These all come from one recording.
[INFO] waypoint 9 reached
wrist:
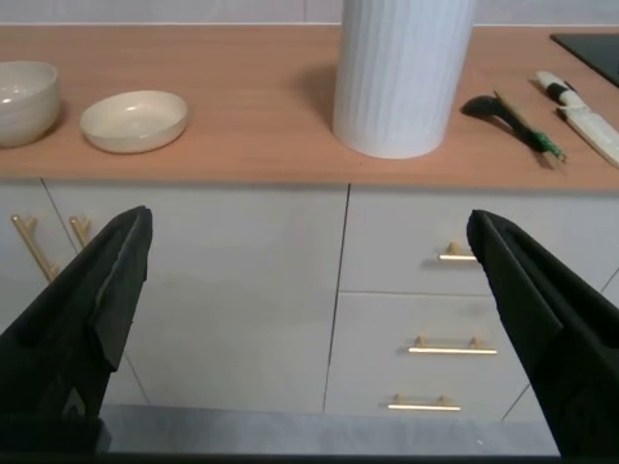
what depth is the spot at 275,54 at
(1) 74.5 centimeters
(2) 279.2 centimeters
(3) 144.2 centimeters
1

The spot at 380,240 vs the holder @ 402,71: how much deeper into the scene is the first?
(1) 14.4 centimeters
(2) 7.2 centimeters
1

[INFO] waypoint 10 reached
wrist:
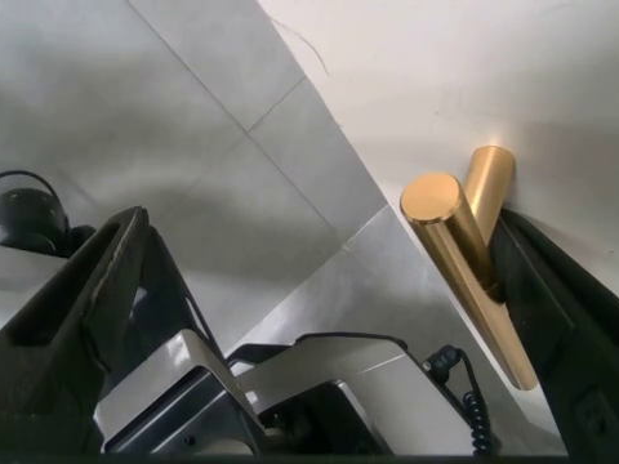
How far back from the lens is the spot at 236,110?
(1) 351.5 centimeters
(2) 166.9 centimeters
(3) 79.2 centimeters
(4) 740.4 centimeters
3

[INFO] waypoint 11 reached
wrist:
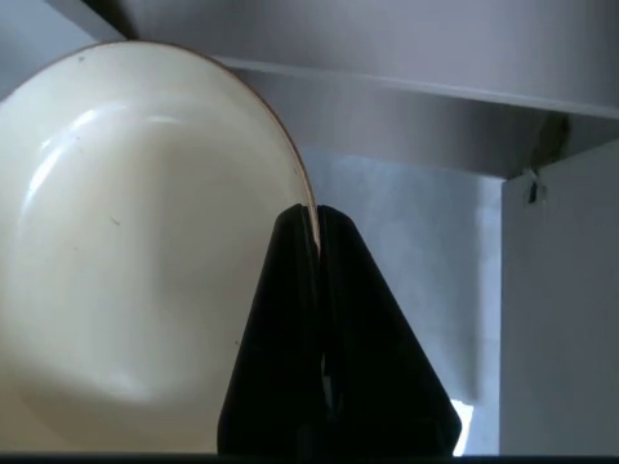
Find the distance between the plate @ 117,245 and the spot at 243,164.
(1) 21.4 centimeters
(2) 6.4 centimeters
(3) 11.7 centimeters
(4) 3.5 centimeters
2

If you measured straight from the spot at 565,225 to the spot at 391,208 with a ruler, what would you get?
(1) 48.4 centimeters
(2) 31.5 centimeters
2

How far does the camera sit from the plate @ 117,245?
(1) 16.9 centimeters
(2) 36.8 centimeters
1

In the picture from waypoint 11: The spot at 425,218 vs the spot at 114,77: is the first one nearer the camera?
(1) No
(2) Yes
1

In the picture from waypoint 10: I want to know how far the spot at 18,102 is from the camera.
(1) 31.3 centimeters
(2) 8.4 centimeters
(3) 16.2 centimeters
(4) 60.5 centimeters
4

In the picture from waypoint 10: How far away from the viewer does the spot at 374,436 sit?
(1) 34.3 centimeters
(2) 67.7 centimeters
2

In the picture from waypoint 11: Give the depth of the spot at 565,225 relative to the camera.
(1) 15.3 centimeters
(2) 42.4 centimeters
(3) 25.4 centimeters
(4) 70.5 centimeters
2

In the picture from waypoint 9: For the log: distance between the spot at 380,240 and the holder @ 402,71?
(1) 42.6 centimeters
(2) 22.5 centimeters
2

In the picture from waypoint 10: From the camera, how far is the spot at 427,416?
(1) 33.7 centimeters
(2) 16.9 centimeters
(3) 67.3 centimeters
3

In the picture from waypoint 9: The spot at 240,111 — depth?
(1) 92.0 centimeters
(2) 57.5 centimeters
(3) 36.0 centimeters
2

